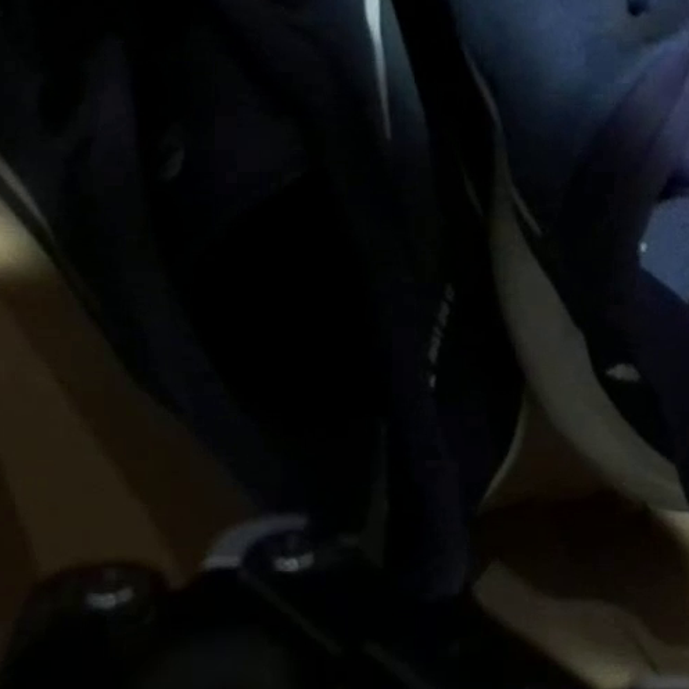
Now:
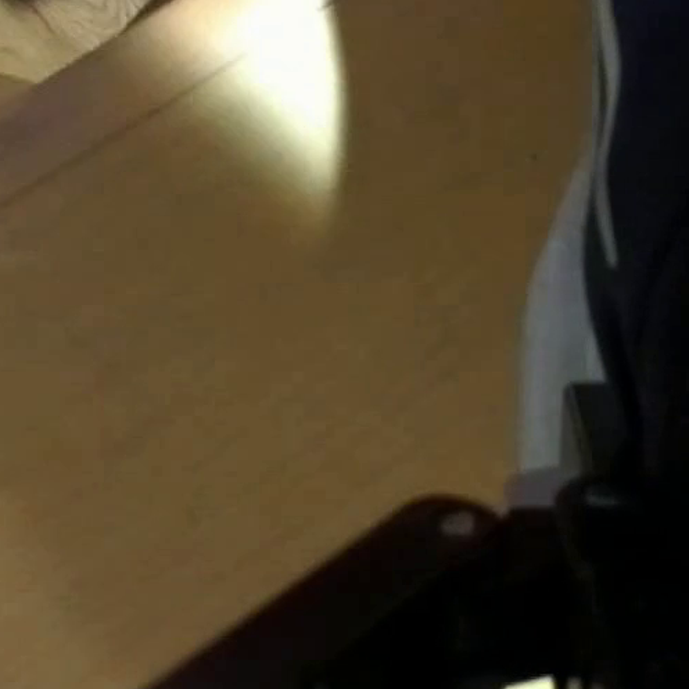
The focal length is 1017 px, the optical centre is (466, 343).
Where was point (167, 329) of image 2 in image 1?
out of view
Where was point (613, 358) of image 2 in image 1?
moved
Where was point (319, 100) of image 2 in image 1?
out of view
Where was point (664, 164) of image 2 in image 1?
moved
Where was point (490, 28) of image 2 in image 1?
out of view
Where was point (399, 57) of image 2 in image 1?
out of view
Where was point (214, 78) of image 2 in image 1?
out of view
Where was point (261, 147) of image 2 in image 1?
out of view
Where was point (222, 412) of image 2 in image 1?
out of view
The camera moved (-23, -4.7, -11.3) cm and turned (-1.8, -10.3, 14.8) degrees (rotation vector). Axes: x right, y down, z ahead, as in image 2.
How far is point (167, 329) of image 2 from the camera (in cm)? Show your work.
Match in image 1: out of view, so can't triangulate
Depth ≈ 33.7 cm
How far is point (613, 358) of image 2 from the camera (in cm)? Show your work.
Match in image 1: it moved, so can't triangulate
Depth ≈ 14.3 cm
